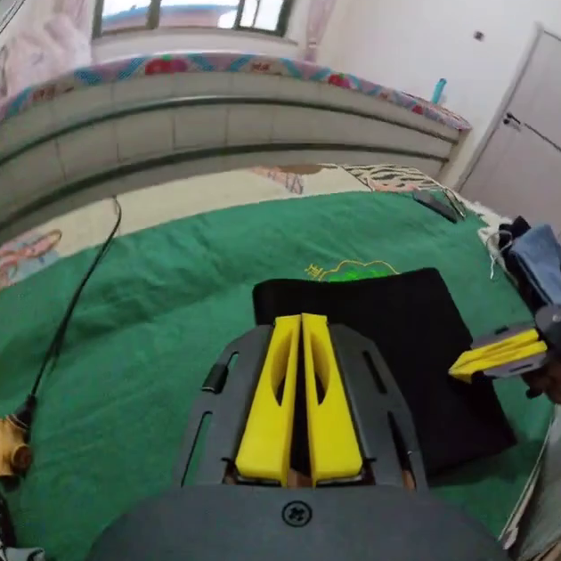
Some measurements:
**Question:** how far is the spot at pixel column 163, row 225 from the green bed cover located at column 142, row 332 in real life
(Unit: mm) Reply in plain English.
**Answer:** Just about 265 mm.

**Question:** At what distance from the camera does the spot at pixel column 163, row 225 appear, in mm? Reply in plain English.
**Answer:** Its depth is about 536 mm.

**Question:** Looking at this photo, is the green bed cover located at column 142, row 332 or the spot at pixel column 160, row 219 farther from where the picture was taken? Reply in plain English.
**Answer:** The spot at pixel column 160, row 219, it's more distant.

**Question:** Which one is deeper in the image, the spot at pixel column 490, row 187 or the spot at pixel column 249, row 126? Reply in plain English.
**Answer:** Looks like the spot at pixel column 490, row 187.

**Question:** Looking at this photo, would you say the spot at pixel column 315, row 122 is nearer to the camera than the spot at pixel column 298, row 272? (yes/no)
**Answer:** no

